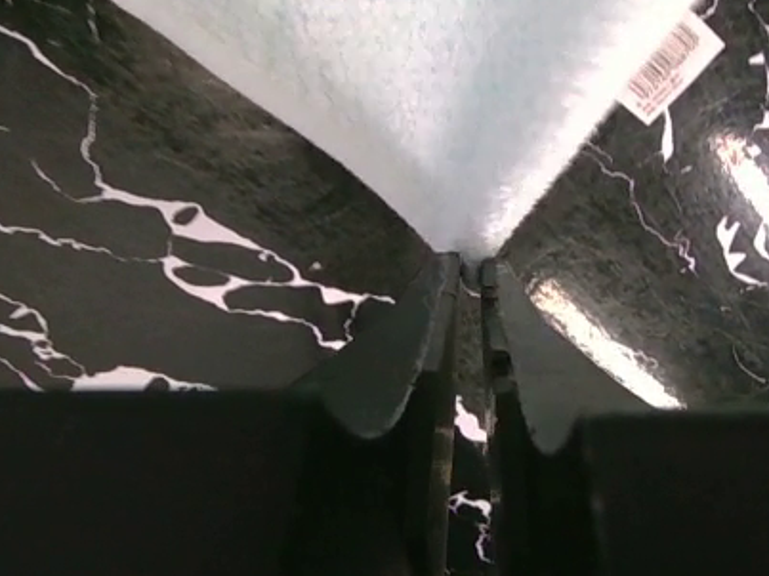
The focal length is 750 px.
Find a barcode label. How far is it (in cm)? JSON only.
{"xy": [668, 73], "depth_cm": 20.2}
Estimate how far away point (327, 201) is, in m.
0.20
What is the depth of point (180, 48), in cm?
17.1
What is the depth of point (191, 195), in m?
0.19
